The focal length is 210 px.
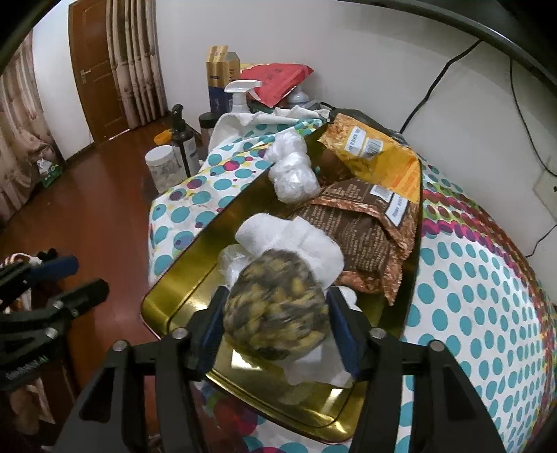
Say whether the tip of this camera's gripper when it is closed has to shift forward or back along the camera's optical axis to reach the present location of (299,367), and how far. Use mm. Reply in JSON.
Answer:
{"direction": "back", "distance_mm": 19}

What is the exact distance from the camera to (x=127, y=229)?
100.3 cm

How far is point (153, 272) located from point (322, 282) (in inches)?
6.55

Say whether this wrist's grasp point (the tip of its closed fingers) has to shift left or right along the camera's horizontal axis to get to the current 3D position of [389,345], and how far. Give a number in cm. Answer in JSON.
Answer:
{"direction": "right", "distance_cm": 3.9}

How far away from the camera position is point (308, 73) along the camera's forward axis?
0.437m

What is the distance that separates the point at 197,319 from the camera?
0.271ft

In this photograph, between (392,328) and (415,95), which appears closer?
(392,328)

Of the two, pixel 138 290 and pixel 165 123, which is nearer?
pixel 138 290

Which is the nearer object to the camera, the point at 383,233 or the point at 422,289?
the point at 383,233

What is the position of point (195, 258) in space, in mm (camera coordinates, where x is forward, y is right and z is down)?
(154, -62, 16)

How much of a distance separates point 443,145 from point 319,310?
44.2cm

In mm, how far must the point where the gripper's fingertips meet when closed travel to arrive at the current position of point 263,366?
64

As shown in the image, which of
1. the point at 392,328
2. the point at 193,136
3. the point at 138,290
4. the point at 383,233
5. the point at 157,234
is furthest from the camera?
the point at 138,290

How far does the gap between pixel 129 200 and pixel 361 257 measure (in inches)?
57.50

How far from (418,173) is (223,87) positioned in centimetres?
45.9

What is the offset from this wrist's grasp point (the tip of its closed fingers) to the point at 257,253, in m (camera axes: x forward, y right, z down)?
(0.015, -0.014, -0.025)

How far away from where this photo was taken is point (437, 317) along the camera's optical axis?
0.539ft

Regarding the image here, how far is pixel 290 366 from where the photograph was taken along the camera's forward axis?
112 mm

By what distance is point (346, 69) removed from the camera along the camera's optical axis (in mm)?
382

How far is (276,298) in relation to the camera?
83 mm

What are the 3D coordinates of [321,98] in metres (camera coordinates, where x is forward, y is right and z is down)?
(0.491, 0.121, -0.377)

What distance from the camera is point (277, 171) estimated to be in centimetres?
18.7

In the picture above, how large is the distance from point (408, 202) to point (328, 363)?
159 mm

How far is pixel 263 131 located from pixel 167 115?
2433 millimetres

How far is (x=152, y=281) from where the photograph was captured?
0.610 feet

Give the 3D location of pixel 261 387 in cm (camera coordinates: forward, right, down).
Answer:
(13.1, -1.2, 11.2)

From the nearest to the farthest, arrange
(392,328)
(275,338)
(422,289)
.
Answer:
1. (275,338)
2. (392,328)
3. (422,289)
